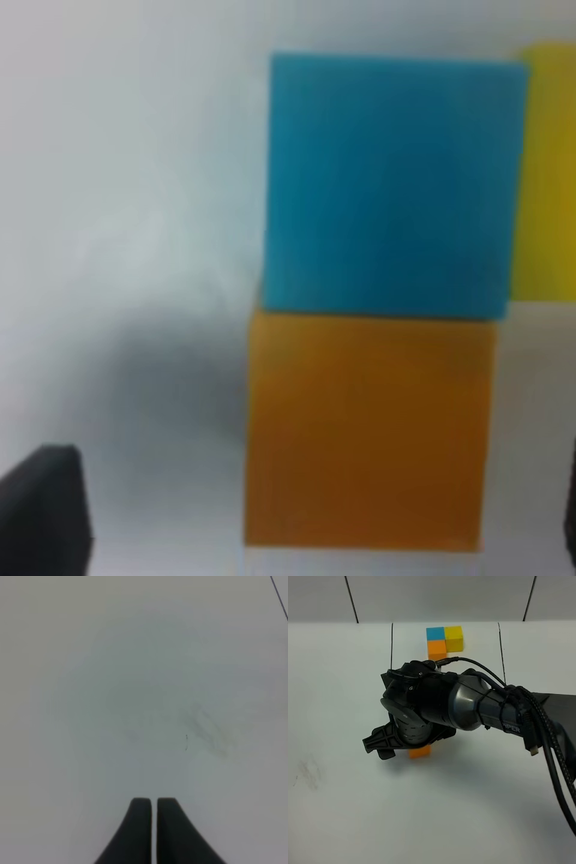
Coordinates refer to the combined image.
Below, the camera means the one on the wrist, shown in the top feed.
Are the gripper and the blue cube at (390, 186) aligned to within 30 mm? Nope.
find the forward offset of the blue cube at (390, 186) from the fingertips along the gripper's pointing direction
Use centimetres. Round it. About 1 cm.
